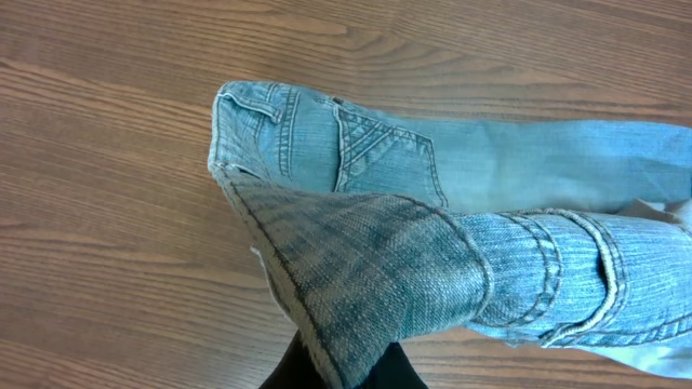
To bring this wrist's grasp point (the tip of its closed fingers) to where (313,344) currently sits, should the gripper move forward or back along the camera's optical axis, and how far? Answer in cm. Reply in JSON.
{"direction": "back", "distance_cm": 2.7}

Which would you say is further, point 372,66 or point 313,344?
point 372,66

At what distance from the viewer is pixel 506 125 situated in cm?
37.7

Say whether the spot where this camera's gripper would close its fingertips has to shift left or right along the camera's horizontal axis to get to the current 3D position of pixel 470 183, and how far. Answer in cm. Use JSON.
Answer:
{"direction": "right", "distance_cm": 13.2}

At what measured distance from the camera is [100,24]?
37.7cm

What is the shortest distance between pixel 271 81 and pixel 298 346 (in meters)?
0.350

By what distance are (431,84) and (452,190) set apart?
0.117m

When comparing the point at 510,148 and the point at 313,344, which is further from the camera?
the point at 510,148

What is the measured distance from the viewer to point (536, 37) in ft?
1.258

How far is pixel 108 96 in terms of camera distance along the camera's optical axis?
0.373 m

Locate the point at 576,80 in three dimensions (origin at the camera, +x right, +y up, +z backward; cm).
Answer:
(25.2, 12.6, -38.2)

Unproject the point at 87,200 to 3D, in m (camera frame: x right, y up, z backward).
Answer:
(-0.274, -0.005, -0.366)

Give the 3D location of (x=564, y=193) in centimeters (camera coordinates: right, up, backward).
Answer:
(23.2, 0.1, -37.1)

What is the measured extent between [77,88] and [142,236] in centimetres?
17.5

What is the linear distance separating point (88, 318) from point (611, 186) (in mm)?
568

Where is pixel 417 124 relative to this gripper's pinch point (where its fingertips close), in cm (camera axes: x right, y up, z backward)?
(7.6, 10.9, -27.9)

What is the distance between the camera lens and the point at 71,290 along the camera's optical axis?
0.361m

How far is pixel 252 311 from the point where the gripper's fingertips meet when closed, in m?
0.298

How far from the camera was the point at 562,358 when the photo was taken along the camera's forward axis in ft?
1.198

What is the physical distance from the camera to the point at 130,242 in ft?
1.197

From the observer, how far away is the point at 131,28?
0.377 meters

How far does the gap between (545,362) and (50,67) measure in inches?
24.15

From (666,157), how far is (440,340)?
1.027 feet

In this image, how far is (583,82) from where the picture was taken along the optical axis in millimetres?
382
